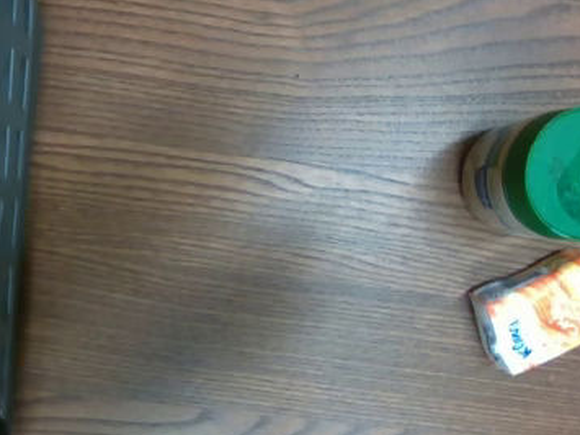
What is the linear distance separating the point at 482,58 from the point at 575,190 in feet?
0.42

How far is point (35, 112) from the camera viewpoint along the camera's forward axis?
31.9 centimetres

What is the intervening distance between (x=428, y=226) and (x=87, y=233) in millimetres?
214

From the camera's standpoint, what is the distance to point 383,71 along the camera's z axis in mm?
333

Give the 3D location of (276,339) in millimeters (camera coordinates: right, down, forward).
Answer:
(-8, 78, 335)

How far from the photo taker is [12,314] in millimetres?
303

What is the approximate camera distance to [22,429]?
328 mm

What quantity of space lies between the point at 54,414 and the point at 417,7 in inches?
13.45

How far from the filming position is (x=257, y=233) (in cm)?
33.2

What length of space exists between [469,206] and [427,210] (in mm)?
26

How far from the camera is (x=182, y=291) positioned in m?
0.33

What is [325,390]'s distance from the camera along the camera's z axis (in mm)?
338

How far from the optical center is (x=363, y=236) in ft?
1.10

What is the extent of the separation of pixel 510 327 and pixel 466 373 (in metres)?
0.05

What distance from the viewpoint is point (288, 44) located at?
329mm

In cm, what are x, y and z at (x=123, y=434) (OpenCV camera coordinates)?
(-10.7, 13.9, 33.2)

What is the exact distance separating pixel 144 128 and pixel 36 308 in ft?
0.43

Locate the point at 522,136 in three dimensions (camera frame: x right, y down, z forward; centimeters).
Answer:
(11.2, -3.9, 25.8)
